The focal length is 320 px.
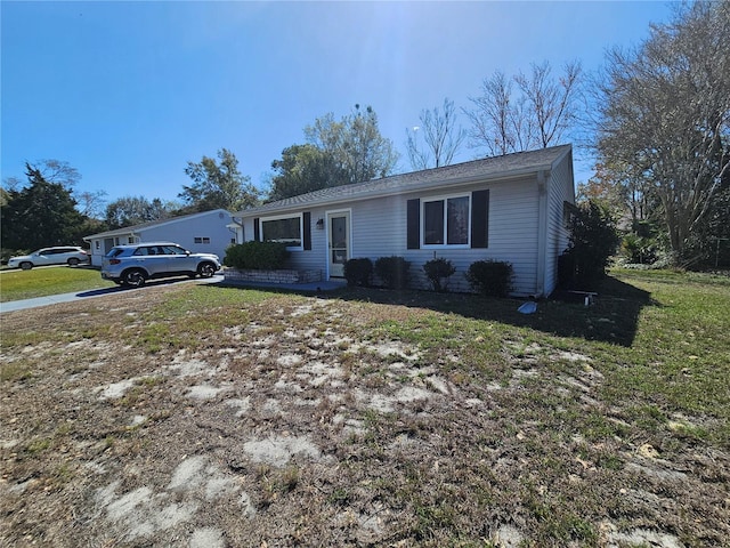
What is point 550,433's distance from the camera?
88.6 inches

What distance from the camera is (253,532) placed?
1564mm

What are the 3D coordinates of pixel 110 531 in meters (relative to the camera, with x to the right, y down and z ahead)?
(-1.29, 1.30, 1.62)

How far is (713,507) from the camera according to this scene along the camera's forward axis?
163 centimetres

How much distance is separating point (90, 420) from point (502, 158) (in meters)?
10.3

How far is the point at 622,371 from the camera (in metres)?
3.24

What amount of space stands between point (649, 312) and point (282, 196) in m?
28.3

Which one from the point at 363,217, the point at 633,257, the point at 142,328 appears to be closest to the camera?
the point at 142,328

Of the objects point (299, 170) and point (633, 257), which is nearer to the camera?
point (633, 257)

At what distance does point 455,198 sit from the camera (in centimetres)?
785

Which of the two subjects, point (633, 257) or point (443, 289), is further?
point (633, 257)

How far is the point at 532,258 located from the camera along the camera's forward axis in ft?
23.0

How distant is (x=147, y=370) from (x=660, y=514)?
4439mm

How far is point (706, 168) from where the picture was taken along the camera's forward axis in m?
14.3

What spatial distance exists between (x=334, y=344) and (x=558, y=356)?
8.83 ft

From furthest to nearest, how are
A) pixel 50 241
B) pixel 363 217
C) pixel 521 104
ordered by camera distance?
pixel 50 241 > pixel 521 104 > pixel 363 217

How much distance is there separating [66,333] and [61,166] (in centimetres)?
4410

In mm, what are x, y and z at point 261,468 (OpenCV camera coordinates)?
(-648, 1220, 2014)

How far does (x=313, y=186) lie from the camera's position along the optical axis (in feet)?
89.6

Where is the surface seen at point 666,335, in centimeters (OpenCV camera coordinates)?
(411, 83, 437)

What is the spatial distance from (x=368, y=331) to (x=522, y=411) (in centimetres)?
252

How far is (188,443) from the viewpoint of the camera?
2.31 m

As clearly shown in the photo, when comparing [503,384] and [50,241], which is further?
[50,241]
